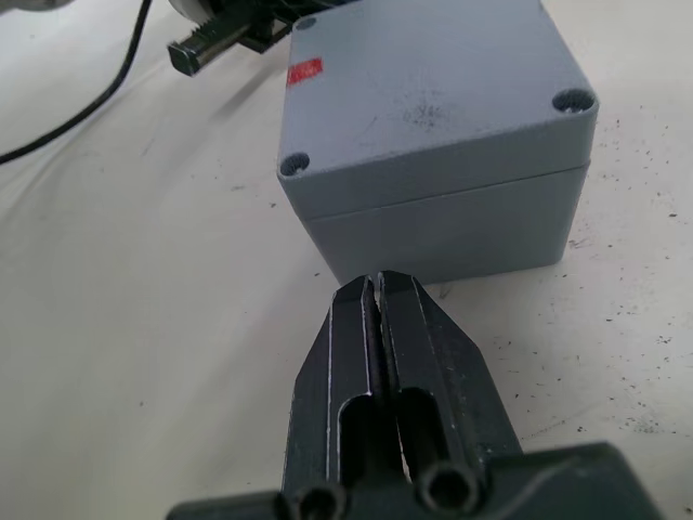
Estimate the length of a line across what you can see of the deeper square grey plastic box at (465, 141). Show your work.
Real size ≈ 6.4 cm
Edges: (282, 141), (591, 141)
Apparent size = 591 − 282 = 309 px
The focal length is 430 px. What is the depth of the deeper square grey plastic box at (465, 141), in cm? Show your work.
Distance = focal length × real size / apparent size = 430 × 6.4 / 309 = 8.9 cm
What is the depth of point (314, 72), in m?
0.108
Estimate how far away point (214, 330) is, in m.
0.135
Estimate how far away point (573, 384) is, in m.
0.107
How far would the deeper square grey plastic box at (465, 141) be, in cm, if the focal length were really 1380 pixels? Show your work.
Distance = focal length × real size / apparent size = 1380 × 6.4 / 309 = 28.6 cm
